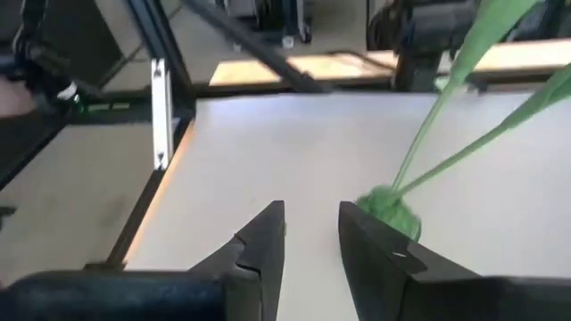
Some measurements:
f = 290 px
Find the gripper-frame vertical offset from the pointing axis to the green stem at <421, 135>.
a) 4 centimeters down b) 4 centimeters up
a

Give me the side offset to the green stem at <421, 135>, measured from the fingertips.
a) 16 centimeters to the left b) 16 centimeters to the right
b

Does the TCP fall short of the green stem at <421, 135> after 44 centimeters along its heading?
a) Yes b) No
b

